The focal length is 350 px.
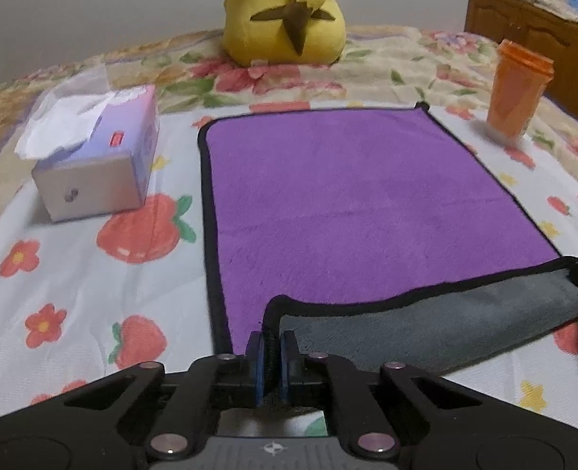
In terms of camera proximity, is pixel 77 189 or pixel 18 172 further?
pixel 18 172

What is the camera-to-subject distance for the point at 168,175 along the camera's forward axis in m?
0.299

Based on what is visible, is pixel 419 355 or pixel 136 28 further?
pixel 136 28

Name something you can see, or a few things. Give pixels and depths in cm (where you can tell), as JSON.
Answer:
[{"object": "purple towel", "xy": [357, 196], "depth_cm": 27.7}, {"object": "orange cup", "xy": [515, 97], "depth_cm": 34.4}, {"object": "wooden cabinet", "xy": [555, 41]}, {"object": "yellow plush toy", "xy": [286, 3], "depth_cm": 49.7}, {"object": "tissue box", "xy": [98, 163], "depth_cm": 22.8}]

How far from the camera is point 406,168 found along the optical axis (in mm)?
315

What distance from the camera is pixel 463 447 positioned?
0.052 metres

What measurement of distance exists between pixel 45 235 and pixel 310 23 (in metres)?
0.516

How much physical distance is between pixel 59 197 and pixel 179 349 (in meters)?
0.166

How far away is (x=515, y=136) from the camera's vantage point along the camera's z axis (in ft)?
1.233

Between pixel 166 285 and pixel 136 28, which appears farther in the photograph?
pixel 136 28

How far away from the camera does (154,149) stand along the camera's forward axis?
324mm

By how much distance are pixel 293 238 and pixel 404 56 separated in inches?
26.03

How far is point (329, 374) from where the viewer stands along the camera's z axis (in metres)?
0.091

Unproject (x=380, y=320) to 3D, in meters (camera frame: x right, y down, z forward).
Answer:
(0.049, 0.045, 0.178)

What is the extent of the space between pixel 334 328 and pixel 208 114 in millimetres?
314

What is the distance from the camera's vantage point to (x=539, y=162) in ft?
1.218

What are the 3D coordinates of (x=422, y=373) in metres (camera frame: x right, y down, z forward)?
(0.037, 0.038, 0.087)

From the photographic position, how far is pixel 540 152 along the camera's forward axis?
1.296 feet
